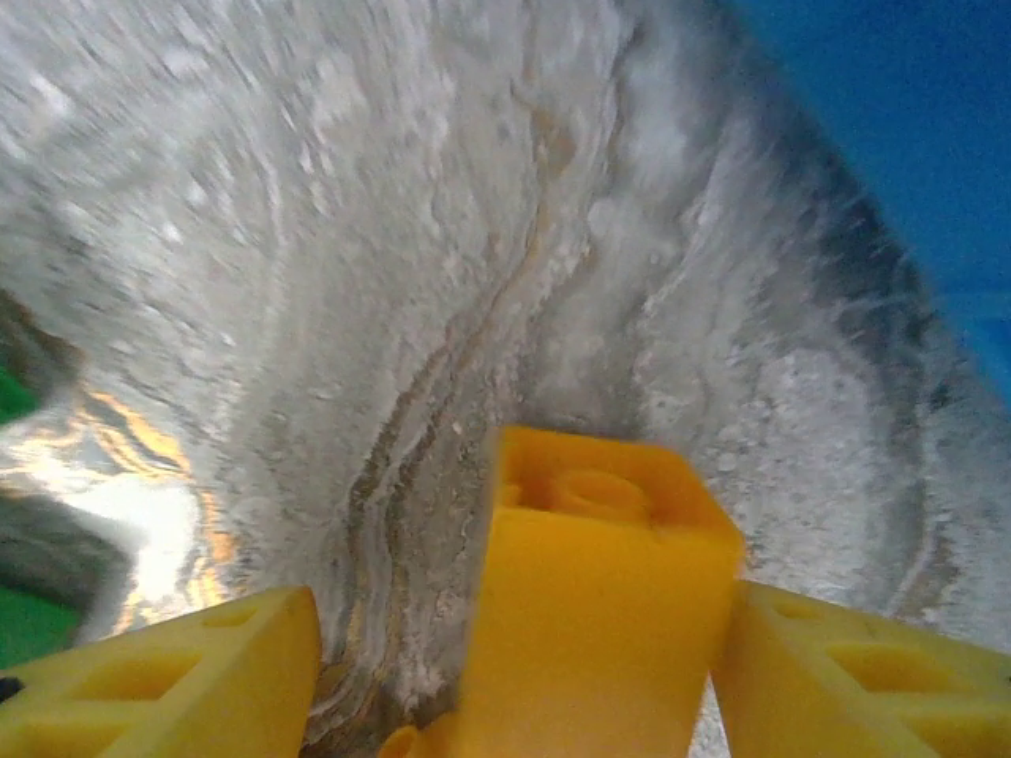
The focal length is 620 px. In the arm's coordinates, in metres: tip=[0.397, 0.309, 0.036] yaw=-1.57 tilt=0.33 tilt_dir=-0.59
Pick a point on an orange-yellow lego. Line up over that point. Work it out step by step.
Orange-yellow lego: at (608, 602)
Going straight down, the gripper lands at: (514, 613)
Error right in the picture ≈ 0.010 m
Error up in the picture ≈ 0.009 m
Picture right, in the arm's axes = (cos(yaw), sin(yaw)) = (cos(-1.57), sin(-1.57)) = (0.001, -1.000)
Picture up, in the arm's axes = (-sin(yaw), cos(yaw)) = (1.000, 0.001)
Move = error right × picture right + error up × picture up = 0.010 × (0.001, -1.000) + 0.009 × (1.000, 0.001) = (0.009, -0.010) m
Goal = tip + move = (0.397, 0.309) + (0.009, -0.010) = (0.406, 0.299) m
Length of the move = √(0.009² + (-0.010)²) = 0.013 m
Already lined up (within 0.02 m)? 0.013 < 0.02, so yes
